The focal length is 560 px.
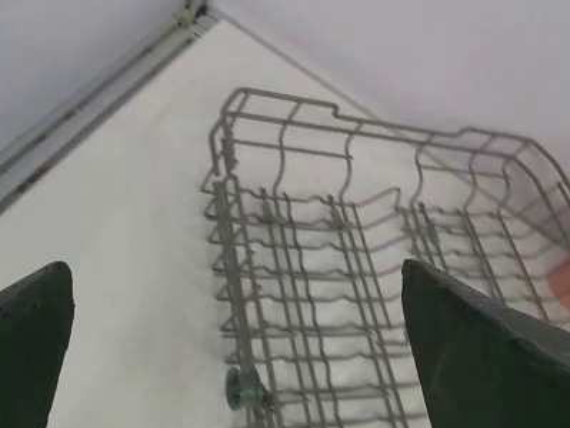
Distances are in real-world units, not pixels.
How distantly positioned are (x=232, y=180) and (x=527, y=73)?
1.233 feet

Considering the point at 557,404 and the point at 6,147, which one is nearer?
the point at 557,404

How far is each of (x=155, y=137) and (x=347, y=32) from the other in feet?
0.999

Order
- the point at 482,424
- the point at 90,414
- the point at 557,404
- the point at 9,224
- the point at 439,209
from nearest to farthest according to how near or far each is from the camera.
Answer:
the point at 557,404 < the point at 482,424 < the point at 90,414 < the point at 9,224 < the point at 439,209

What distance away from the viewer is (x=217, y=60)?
68.6cm

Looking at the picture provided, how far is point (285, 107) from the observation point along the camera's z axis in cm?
68.7

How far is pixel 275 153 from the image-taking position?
24.94 inches

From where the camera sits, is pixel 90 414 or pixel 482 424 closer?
pixel 482 424

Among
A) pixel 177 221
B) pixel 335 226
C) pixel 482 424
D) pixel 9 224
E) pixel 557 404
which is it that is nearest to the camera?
pixel 557 404

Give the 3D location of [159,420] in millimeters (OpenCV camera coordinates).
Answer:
(-97, 159, 424)

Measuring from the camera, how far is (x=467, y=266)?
667 mm

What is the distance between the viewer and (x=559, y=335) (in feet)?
0.320

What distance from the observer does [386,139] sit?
72.8cm

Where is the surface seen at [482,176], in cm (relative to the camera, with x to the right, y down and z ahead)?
(26.0, -5.1, 75.6)

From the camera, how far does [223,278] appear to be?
0.516 m

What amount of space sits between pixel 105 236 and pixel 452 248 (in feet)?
1.319

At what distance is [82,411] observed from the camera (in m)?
0.404

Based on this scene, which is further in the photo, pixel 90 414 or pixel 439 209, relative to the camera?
pixel 439 209

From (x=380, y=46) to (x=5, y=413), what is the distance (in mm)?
687

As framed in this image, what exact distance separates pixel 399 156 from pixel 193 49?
0.293 m

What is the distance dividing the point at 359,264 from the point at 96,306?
27.4 cm

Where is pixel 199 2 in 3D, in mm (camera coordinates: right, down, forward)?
(-119, -293, 756)

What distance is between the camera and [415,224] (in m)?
0.666
